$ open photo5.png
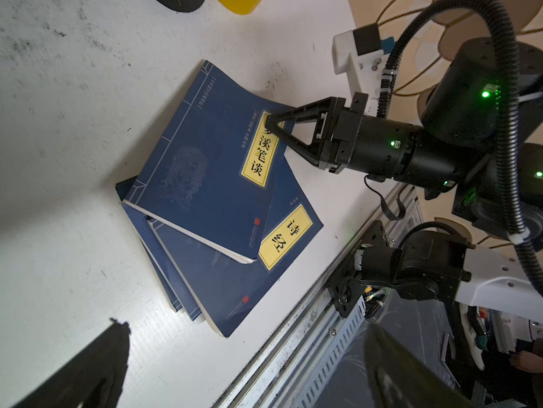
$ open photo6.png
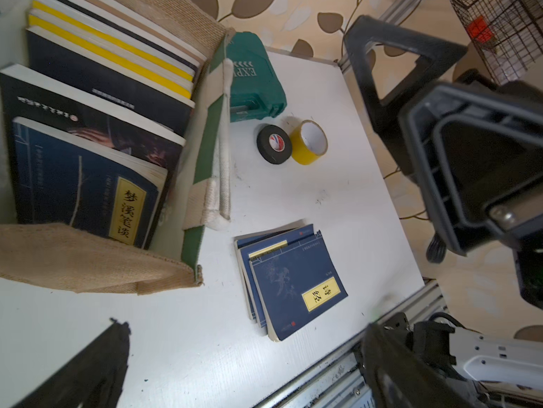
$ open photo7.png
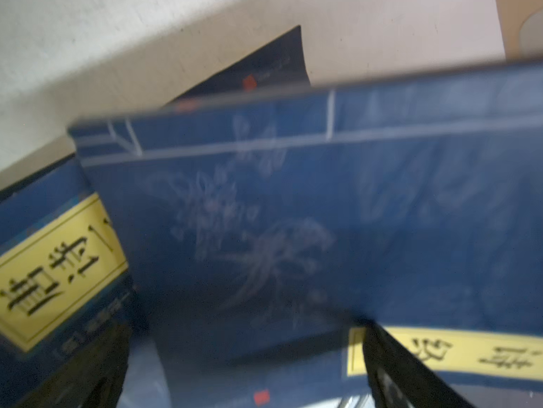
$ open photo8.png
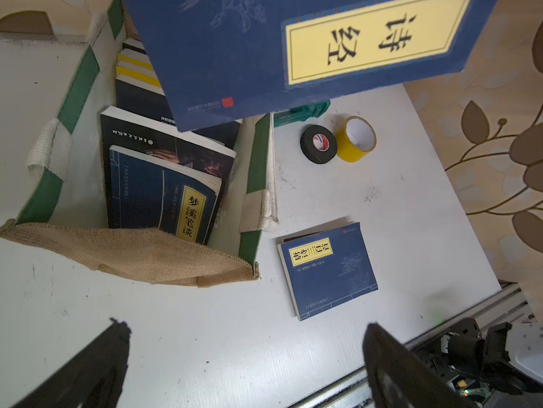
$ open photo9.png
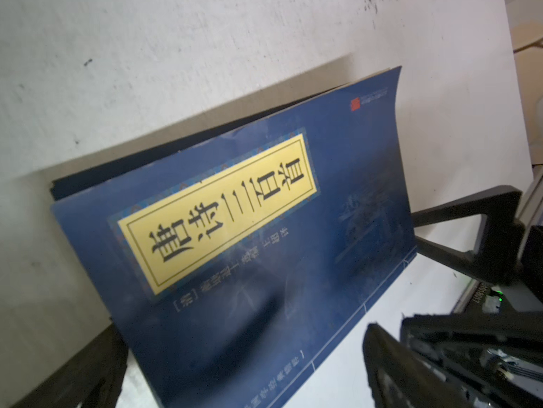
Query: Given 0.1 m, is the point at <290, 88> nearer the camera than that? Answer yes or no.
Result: no
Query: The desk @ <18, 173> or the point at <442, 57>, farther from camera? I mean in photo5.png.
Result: the point at <442, 57>
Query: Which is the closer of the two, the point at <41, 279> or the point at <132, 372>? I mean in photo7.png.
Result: the point at <41, 279>
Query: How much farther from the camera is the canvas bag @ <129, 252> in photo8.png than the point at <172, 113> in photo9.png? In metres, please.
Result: 0.083 m
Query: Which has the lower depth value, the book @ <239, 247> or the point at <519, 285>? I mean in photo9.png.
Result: the book @ <239, 247>
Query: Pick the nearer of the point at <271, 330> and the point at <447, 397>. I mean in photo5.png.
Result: the point at <447, 397>
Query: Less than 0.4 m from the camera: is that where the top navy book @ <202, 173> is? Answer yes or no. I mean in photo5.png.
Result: yes
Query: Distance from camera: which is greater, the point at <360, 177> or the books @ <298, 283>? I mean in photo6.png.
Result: the point at <360, 177>
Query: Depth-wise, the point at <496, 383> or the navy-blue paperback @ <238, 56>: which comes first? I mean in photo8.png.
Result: the navy-blue paperback @ <238, 56>
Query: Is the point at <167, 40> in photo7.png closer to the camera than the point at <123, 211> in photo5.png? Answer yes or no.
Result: yes
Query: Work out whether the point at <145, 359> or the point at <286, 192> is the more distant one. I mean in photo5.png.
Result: the point at <286, 192>
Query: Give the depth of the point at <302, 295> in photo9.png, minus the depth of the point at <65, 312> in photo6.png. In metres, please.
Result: -0.144 m
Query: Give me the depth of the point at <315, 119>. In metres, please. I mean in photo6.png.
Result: 0.675 m
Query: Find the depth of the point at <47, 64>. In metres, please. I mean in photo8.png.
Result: 0.397 m
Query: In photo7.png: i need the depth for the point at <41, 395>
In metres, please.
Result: 0.054 m
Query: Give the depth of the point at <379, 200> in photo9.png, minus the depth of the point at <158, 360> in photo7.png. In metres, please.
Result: 0.061 m
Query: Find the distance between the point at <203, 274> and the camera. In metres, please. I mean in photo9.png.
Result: 0.100 m
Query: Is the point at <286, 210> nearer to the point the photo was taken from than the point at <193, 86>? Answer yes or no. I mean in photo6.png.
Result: no
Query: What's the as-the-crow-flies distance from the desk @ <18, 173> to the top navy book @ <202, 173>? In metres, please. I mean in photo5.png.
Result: 0.143 m
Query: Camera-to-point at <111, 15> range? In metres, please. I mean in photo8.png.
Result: 0.222 m
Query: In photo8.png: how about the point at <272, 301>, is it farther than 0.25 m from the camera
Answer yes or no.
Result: yes
